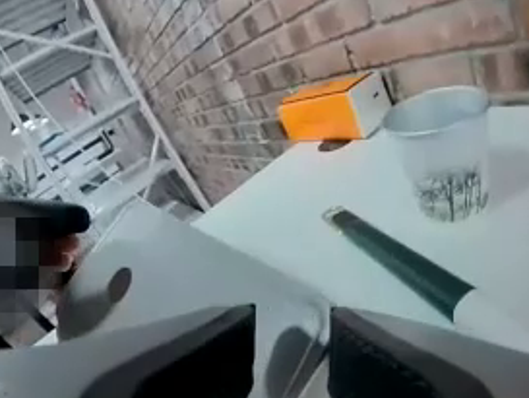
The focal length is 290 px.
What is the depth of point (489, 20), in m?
0.28
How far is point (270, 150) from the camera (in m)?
0.82
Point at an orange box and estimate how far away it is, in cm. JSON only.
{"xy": [340, 111], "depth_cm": 40.1}
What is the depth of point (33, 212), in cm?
20.6
